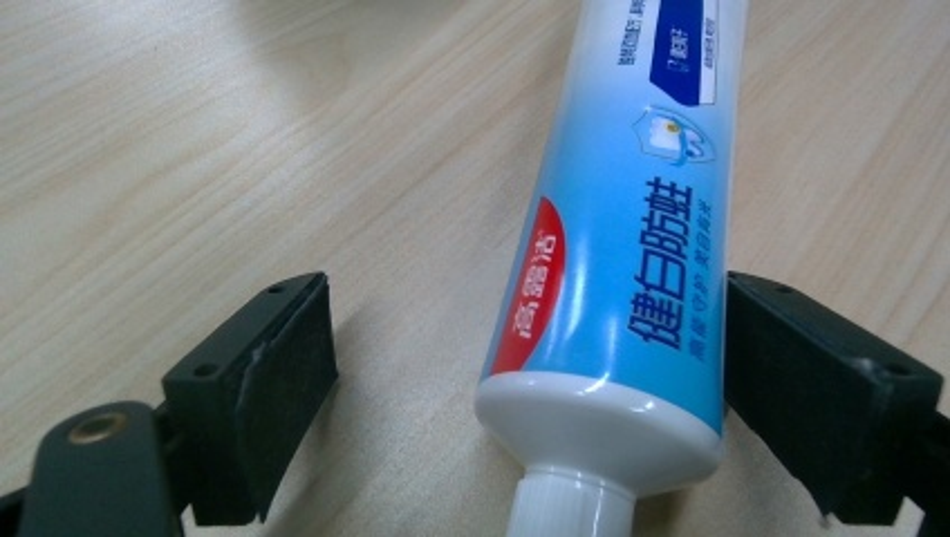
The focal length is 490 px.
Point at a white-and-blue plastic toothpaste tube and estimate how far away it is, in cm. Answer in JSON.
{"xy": [599, 399], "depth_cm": 6.4}
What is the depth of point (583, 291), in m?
0.072
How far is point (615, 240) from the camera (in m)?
0.077
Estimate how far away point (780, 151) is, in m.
0.132
